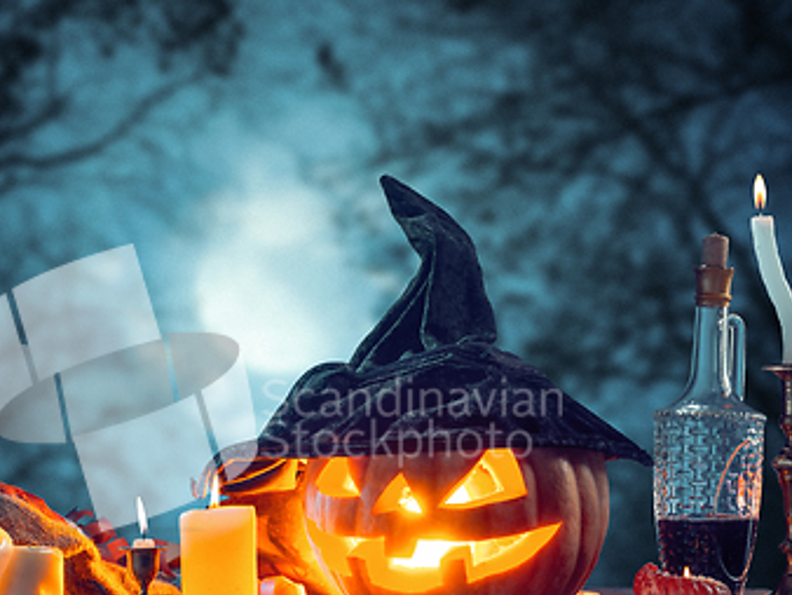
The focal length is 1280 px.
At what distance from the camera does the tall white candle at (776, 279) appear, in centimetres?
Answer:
107.2
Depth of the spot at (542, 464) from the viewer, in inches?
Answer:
38.2
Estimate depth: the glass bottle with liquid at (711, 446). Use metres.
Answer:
1.084
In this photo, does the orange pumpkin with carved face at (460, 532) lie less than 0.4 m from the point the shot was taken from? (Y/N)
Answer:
N
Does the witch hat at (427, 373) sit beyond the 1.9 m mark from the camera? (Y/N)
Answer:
N
